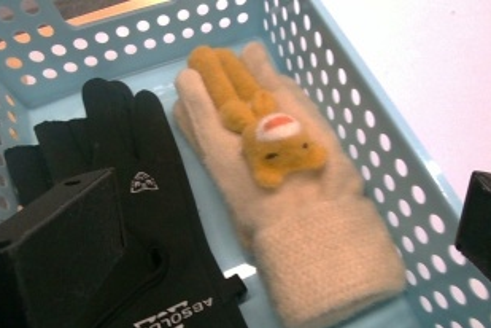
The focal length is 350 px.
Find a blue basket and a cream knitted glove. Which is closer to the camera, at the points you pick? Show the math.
Blue basket: pixel (15, 62), depth ≈ 23.0 cm
Cream knitted glove: pixel (312, 228), depth ≈ 17.4 cm
Depths: 17.4 < 23.0
Closer: cream knitted glove
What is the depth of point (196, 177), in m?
0.233
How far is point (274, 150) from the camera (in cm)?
17.8
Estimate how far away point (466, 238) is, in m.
0.087
